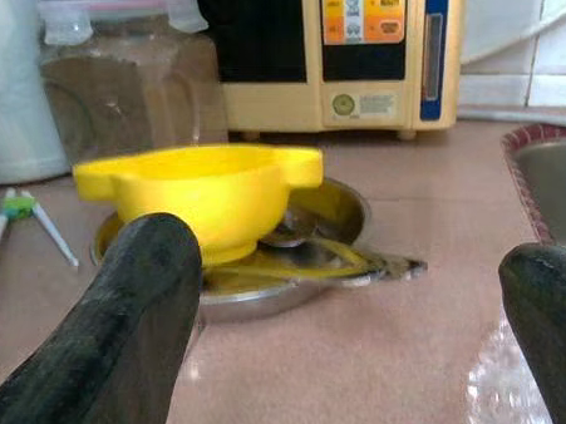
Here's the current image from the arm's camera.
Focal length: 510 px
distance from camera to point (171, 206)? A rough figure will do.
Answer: Around 26 centimeters.
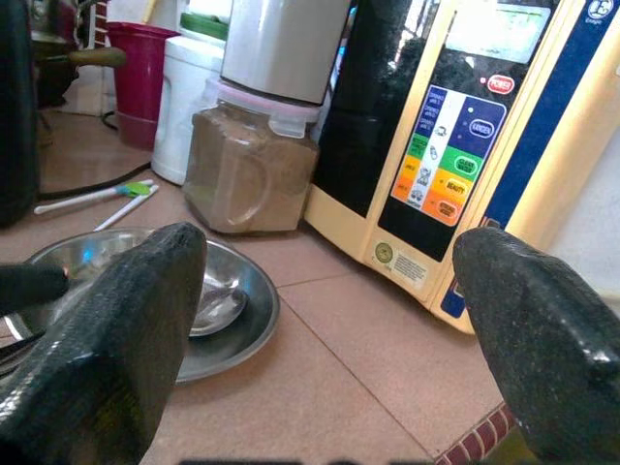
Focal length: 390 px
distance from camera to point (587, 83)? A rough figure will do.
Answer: Around 25 centimeters.
